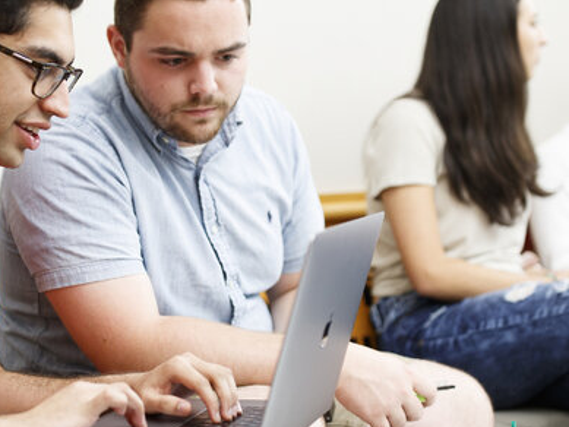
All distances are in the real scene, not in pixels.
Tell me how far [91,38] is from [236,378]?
3.52 feet

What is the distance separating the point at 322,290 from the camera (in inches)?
44.6

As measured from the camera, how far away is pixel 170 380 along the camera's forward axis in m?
1.29

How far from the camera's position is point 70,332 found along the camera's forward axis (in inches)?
60.0

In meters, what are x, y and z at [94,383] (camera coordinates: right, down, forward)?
(-0.21, 0.19, 1.23)

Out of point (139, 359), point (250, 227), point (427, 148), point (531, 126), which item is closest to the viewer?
point (139, 359)

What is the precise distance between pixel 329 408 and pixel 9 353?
23.8 inches

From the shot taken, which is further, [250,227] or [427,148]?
[427,148]

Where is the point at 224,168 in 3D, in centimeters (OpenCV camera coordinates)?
(-10, -7, 174)

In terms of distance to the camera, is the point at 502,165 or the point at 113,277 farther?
the point at 502,165

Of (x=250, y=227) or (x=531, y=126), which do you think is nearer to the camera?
(x=250, y=227)

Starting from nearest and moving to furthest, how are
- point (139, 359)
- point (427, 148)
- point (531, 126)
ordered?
1. point (139, 359)
2. point (427, 148)
3. point (531, 126)

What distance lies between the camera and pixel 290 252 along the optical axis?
1884 mm

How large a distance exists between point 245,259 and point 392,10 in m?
1.25

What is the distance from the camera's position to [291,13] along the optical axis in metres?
2.64

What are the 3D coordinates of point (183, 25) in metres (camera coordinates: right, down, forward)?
(-0.14, -0.27, 1.57)

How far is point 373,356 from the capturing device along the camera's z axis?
149 cm

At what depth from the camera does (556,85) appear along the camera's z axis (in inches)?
122

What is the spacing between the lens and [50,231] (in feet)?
4.95

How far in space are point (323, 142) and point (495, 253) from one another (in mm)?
608

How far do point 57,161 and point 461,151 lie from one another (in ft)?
3.10

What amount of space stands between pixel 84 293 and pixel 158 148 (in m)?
0.29

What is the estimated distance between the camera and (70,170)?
155 centimetres
